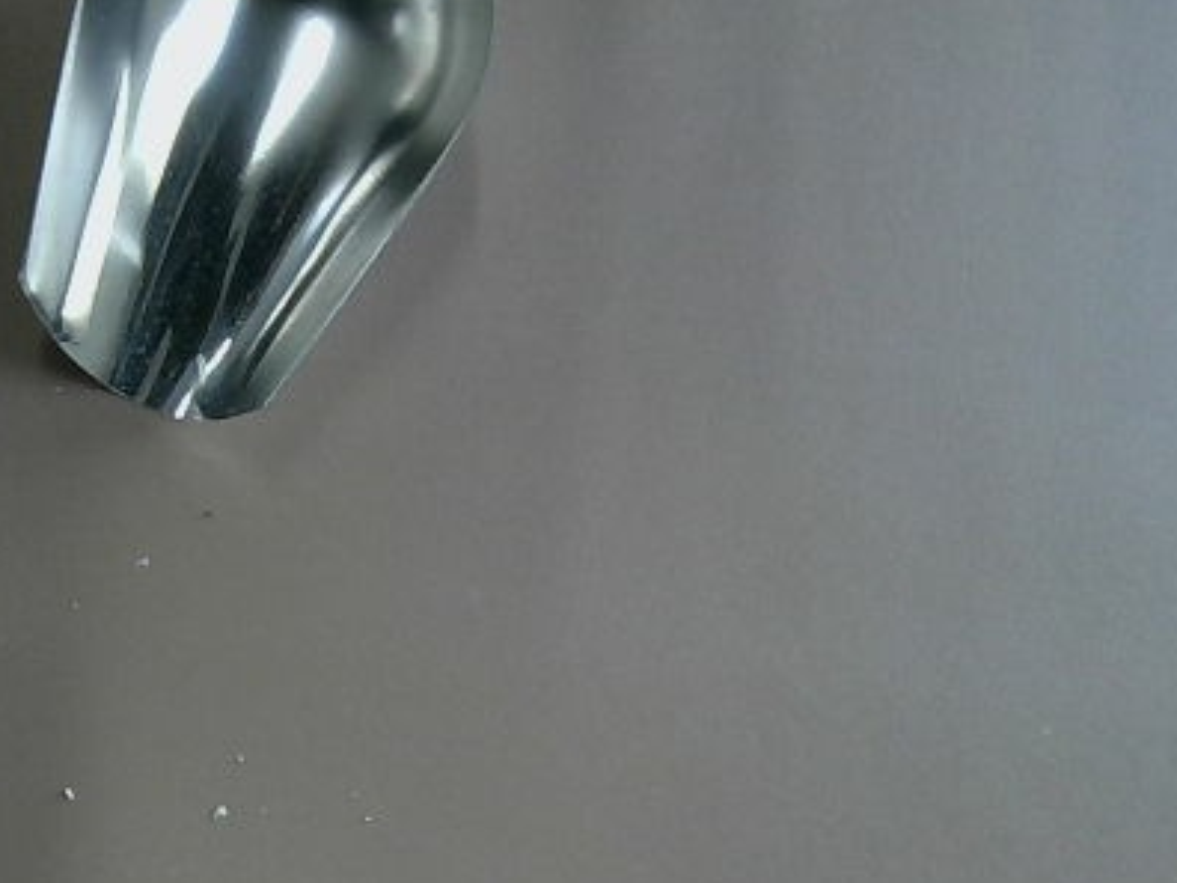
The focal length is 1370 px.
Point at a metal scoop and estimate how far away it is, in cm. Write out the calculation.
Location: (286, 1)
Edge pixels: (68, 69), (437, 161)
Apparent span = √((437 − 68)² + (161 − 69)²) = 380 px
True span ≈ 9.1 cm
Distance from the camera = focal length × true span / apparent span = 1370 × 9.1 / 380 = 32.8 cm
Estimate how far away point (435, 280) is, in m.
0.362
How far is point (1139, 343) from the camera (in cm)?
37.3
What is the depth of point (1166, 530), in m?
0.373
